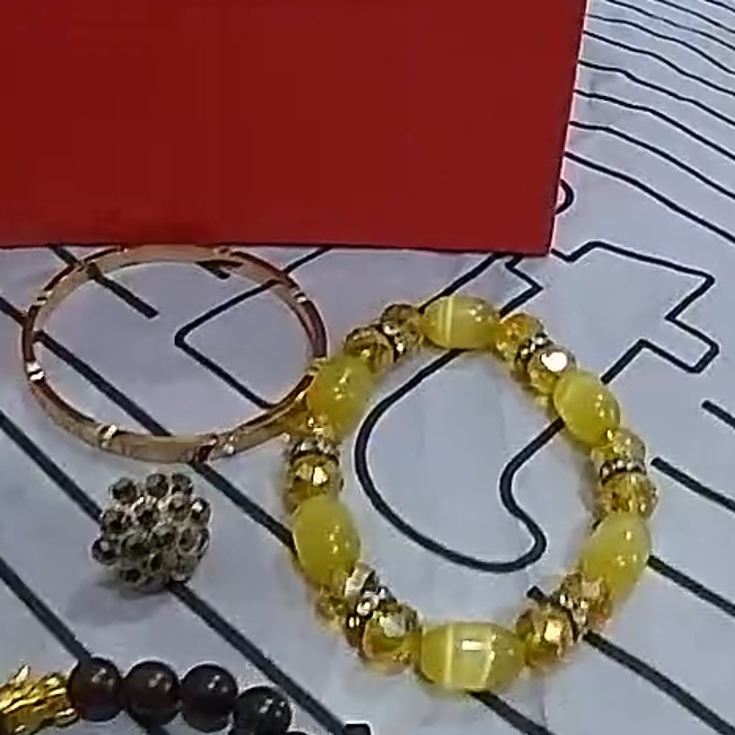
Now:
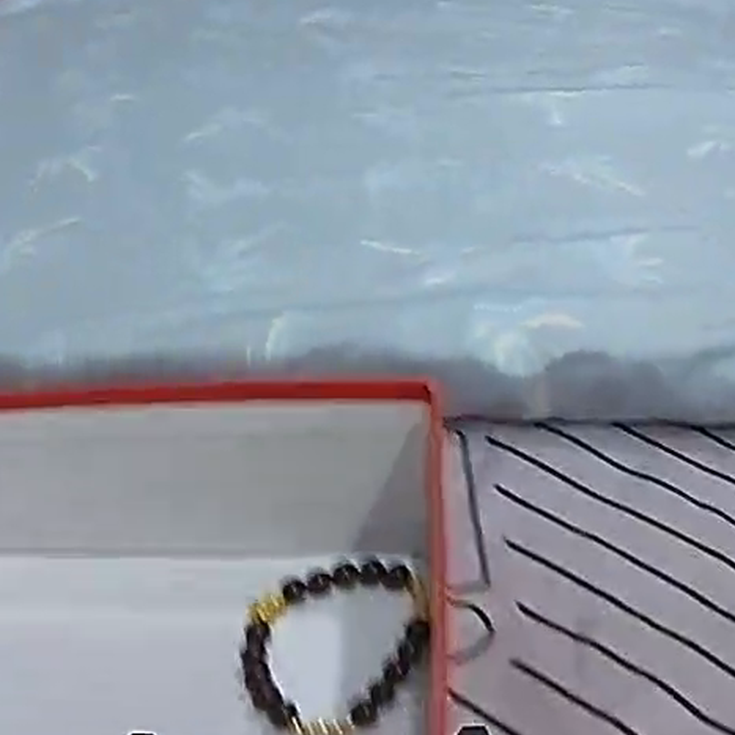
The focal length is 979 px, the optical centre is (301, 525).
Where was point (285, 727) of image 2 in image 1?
hidden
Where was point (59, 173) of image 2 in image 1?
out of view
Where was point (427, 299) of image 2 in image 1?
out of view
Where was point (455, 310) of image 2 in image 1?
out of view
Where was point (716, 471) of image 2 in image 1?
out of view
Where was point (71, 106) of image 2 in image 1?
out of view
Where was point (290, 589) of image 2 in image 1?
out of view
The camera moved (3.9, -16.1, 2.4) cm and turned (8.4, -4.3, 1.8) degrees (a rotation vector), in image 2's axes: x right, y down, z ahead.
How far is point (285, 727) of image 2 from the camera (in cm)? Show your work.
Match in image 1: hidden, so can't triangulate
Depth ≈ 26.1 cm
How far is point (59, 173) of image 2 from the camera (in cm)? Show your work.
Match in image 1: out of view, so can't triangulate
Depth ≈ 48.2 cm
